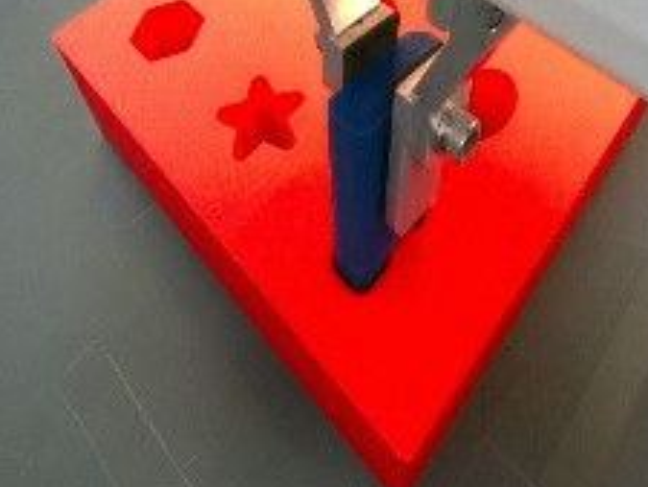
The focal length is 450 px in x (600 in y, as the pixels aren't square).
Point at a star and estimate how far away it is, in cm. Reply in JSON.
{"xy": [263, 116], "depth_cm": 20.8}
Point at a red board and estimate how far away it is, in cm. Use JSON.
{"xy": [393, 367], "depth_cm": 14.6}
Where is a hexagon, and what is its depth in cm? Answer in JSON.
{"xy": [165, 30], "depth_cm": 23.3}
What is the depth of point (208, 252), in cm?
19.6
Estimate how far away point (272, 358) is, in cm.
20.1
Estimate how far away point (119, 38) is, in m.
0.216
